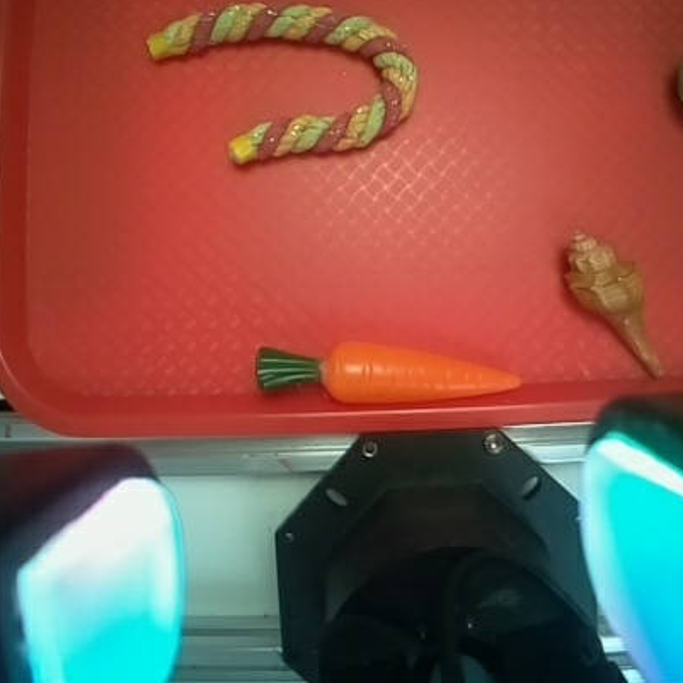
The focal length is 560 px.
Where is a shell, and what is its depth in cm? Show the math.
Pixel: (610, 293)
Edges: (604, 320), (641, 282)
Size in the image = sqrt((641 - 604)**2 + (320 - 282)**2) = 53 px
Physical size ~ 2.5 cm
Depth = focal length * physical size / size in the image = 560 * 2.5 / 53 = 26.4 cm
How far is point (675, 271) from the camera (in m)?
0.291
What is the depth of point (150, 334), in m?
0.284
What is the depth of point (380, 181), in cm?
29.0
